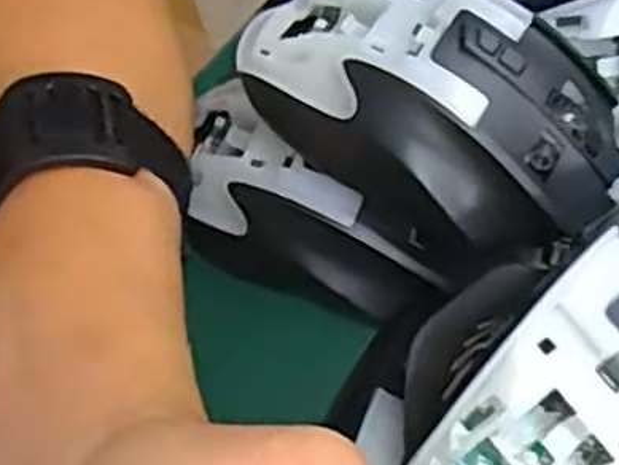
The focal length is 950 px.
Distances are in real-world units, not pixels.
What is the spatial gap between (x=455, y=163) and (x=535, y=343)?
0.055m

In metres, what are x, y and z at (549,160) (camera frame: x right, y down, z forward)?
(0.069, -0.021, 0.265)

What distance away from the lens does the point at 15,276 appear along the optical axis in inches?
9.45

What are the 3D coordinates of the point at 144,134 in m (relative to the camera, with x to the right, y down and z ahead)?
(-0.046, -0.028, 0.278)

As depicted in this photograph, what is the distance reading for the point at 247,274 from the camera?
307mm

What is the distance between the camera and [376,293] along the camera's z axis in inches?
11.32

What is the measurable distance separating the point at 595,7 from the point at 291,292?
0.132 meters

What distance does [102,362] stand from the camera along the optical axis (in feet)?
0.707

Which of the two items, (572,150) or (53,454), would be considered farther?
(572,150)

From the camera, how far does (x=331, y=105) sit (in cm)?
26.1

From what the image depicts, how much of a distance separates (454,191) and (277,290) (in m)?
0.081

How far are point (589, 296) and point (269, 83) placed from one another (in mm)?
111

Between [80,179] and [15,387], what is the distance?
59 mm

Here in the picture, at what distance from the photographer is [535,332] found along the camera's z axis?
0.716 feet

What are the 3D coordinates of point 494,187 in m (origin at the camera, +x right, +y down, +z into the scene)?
(0.050, -0.012, 0.252)

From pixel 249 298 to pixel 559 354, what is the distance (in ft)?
0.407

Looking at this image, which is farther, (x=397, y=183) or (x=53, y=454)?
(x=397, y=183)

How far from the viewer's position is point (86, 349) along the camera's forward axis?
21.8cm

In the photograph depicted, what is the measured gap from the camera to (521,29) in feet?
0.894

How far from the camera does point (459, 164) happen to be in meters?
0.249
